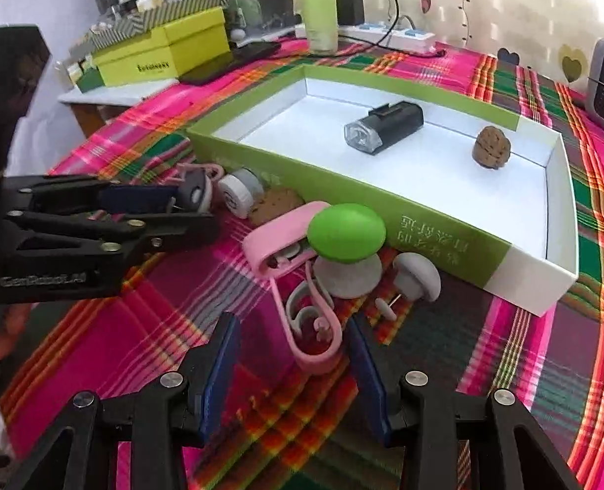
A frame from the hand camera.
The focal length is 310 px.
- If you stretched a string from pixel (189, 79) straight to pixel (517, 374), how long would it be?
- roughly 18.5 inches
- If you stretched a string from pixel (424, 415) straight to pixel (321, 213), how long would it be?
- roughly 3.7 inches
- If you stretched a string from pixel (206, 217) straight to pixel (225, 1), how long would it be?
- roughly 22.2 inches
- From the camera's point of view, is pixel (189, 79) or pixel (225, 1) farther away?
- pixel (225, 1)
